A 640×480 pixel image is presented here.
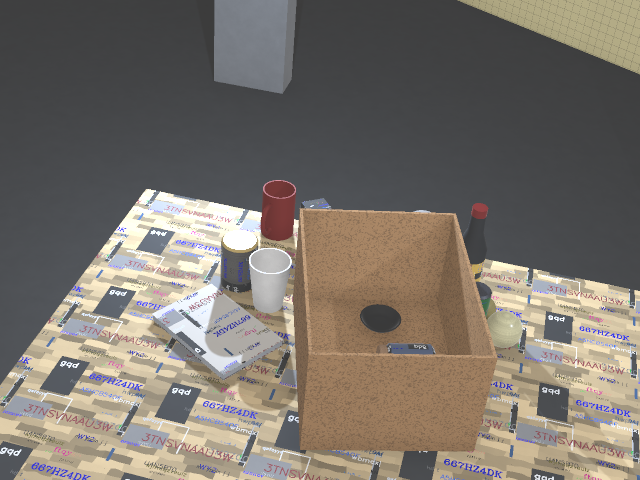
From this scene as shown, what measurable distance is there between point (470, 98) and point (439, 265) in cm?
250.9

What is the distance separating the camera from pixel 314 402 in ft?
5.100

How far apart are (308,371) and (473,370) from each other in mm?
264

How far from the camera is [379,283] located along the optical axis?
192.4 cm

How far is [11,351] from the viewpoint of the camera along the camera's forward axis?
278.2cm

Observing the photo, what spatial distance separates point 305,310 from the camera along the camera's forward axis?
158.7cm

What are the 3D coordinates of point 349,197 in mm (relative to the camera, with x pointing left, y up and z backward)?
(-110, 158, -3564)

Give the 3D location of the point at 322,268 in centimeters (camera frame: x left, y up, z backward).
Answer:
(-0.5, -5.6, -189.3)

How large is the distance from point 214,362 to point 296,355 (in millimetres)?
152

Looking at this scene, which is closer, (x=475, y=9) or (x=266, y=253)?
(x=266, y=253)

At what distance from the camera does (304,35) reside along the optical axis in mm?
4682

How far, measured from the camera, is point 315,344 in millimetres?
1830

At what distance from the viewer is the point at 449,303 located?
1.842 m

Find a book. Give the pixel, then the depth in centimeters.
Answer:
(217, 331), 182.1 centimeters

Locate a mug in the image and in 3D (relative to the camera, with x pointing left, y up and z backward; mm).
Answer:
(278, 210), at (89, 63, -2044)

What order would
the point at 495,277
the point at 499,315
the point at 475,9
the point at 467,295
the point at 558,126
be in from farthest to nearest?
the point at 475,9, the point at 558,126, the point at 495,277, the point at 499,315, the point at 467,295

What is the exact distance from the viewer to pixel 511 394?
176.5cm

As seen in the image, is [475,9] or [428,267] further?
[475,9]

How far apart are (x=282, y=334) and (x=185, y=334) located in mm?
186
